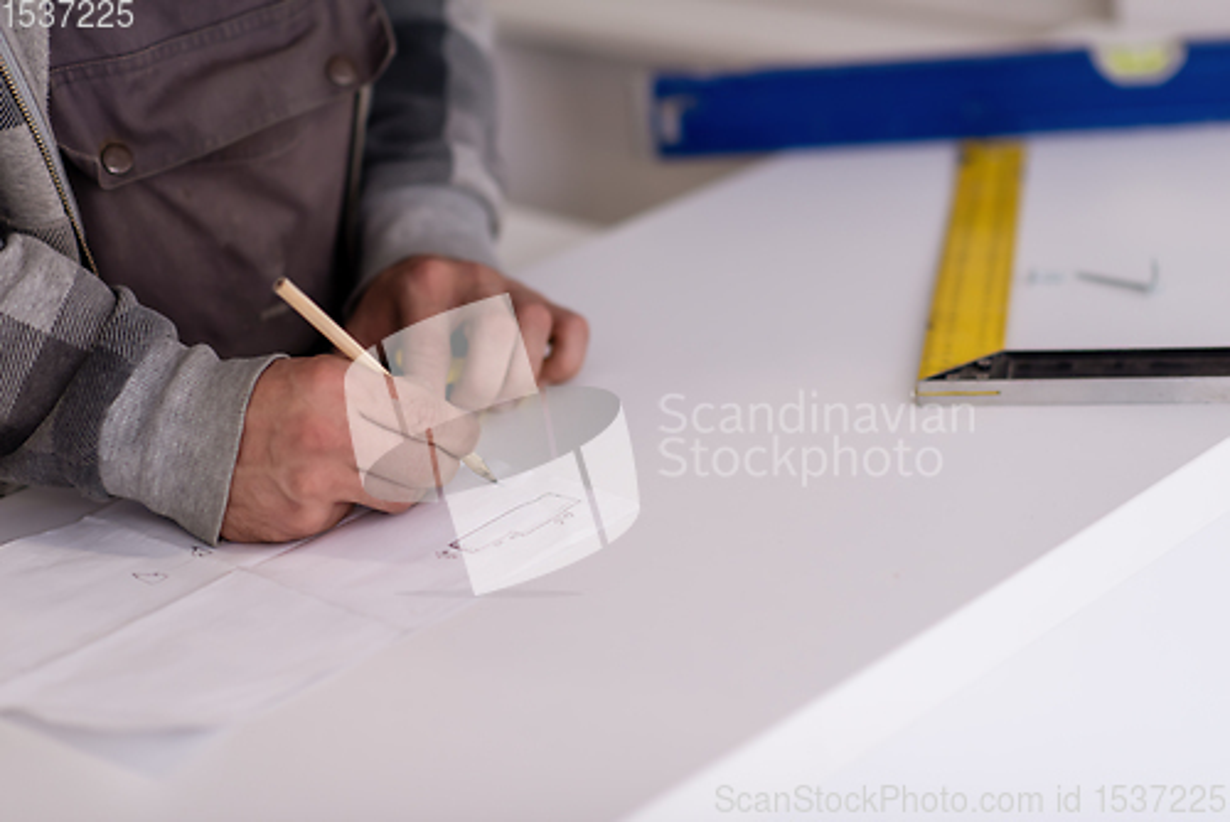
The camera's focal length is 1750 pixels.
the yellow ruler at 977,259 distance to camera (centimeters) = 120.1
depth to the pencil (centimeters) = 89.9
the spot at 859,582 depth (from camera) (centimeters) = 80.2
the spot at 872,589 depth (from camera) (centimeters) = 79.6
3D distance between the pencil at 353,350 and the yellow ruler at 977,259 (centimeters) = 49.4
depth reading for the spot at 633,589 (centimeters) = 81.5
